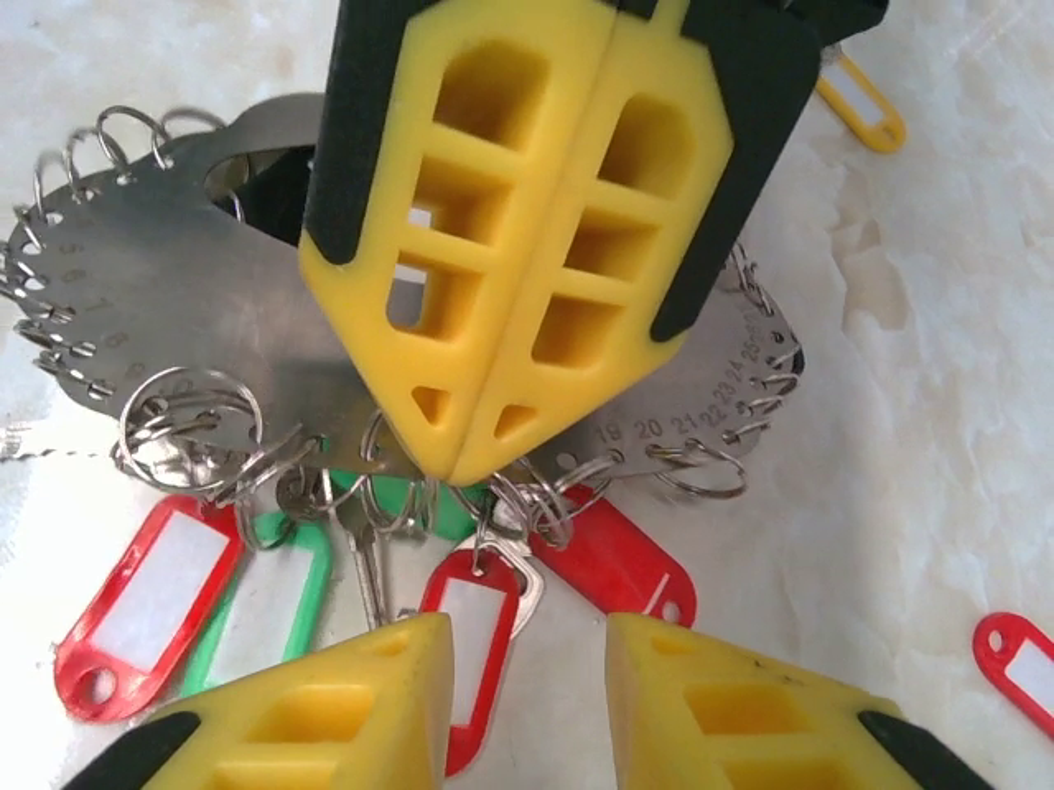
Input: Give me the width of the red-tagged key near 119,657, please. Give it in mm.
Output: approx. 21 mm
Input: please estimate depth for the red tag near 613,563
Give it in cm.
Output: approx. 15.7 cm
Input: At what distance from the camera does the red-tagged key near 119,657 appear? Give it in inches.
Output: approx. 5.1 in
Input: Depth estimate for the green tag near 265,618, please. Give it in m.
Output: approx. 0.139 m
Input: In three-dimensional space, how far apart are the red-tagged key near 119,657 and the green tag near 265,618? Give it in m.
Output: approx. 0.028 m
